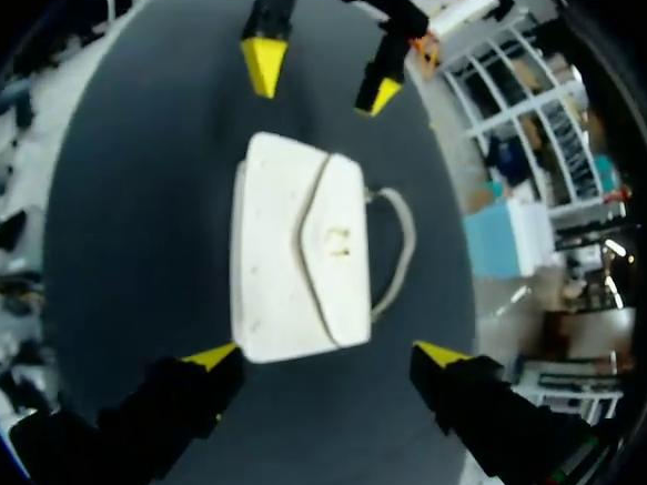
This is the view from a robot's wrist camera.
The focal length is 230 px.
Query: Any idea how far the point at (506, 361) is from the point at (309, 352) in cm?
Result: The distance is about 340.5 centimetres.
Query: At what distance from the camera does the point at (242, 435) appear in cm?
Result: About 18.6 centimetres.
Query: Give the depth of the point at (506, 361) relative to the camera. Measure in cm.
Result: Estimated at 210.9 centimetres.
Query: Is the point at (309, 352) further away from the camera than the point at (261, 122)? True or false?
Result: false
Query: What's the depth of the point at (466, 170) in this frame in cm?
Result: It's roughly 205.1 centimetres from the lens.
Query: How distant is the point at (242, 435) from the point at (235, 164) in cm?
Result: Roughly 30.8 centimetres.
